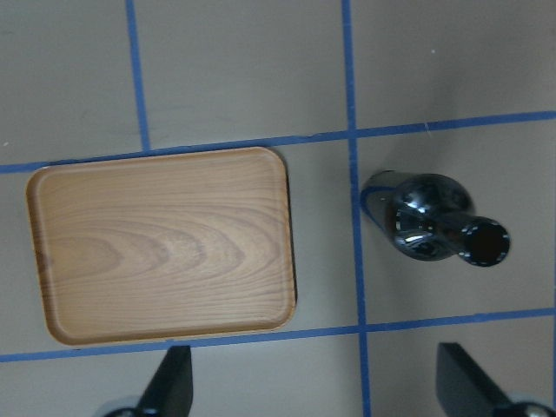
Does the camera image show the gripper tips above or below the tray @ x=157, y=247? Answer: below
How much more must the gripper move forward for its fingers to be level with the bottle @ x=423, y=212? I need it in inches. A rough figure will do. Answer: 6
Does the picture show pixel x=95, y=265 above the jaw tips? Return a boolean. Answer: true
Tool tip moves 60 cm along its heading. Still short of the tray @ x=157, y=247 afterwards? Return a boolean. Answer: false
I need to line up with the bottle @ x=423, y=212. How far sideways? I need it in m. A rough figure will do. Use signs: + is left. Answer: -0.10
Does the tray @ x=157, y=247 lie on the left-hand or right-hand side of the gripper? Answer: left
